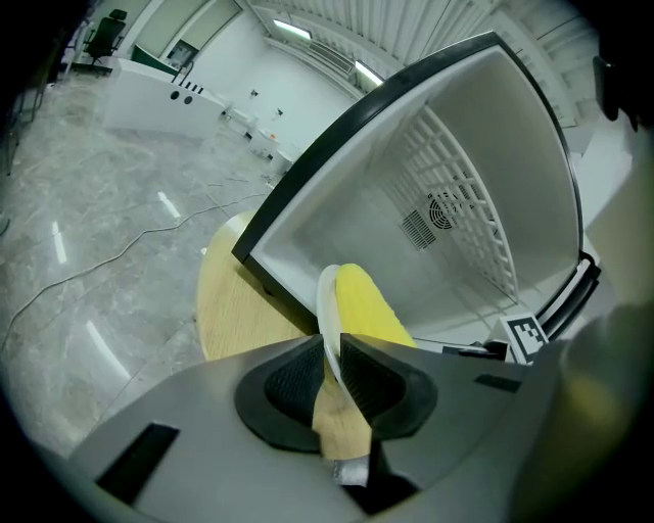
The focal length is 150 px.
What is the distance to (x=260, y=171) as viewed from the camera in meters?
2.335

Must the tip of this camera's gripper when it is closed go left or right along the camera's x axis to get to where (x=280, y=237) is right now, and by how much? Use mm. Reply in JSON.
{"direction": "left", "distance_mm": 65}

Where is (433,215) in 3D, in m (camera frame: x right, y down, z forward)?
(0.227, -0.099, 0.289)

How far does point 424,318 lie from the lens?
34.0cm

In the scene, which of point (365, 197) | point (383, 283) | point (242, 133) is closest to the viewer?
point (365, 197)

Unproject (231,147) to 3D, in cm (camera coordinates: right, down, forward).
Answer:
(-168.7, -196.6, 206.1)

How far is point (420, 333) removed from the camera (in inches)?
12.50

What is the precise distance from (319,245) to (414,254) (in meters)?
0.227

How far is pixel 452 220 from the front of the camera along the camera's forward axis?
0.262 m

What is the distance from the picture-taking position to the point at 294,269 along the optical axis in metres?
0.204

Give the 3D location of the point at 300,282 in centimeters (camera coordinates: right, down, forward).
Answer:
(-3.6, 2.9, 19.8)

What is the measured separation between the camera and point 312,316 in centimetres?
19.0

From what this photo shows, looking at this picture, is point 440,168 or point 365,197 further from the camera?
point 365,197

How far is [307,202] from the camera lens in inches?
6.14

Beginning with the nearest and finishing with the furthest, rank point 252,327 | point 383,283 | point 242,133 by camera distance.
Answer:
point 252,327 < point 383,283 < point 242,133

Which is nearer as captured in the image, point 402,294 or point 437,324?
point 437,324

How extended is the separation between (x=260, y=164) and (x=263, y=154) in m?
0.655

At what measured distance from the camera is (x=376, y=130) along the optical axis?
0.352ft

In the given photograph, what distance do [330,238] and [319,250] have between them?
8.2 cm

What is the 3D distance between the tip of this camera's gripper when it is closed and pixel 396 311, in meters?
0.347

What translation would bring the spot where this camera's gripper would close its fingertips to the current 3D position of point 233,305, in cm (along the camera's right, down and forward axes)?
(-12.0, 0.0, 5.1)

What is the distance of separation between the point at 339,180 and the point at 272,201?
0.085 meters

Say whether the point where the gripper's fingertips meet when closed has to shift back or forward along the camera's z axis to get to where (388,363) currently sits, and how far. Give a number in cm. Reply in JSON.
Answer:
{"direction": "back", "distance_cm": 4.6}

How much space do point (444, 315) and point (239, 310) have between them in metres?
0.403

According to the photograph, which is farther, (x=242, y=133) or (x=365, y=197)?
(x=242, y=133)

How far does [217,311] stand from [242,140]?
13.659ft

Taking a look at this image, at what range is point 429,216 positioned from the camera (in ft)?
0.964
